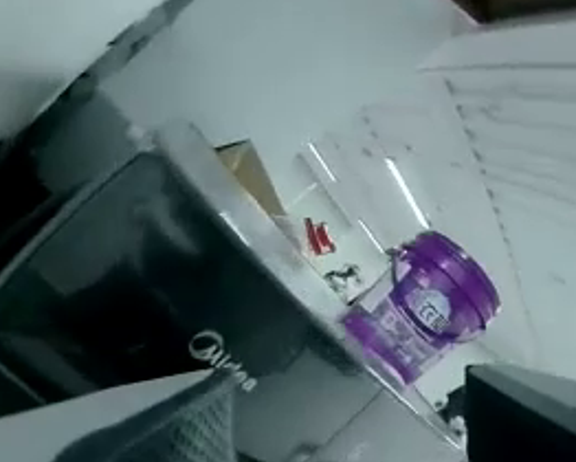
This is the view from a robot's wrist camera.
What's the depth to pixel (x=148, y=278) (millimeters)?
The depth is 152 mm.
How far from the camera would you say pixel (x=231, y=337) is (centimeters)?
Around 16.9 cm.
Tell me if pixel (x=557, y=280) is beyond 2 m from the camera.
Yes
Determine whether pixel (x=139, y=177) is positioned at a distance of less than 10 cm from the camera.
No
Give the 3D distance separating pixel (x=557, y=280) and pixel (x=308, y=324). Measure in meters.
Roughly 3.695 m in a straight line.
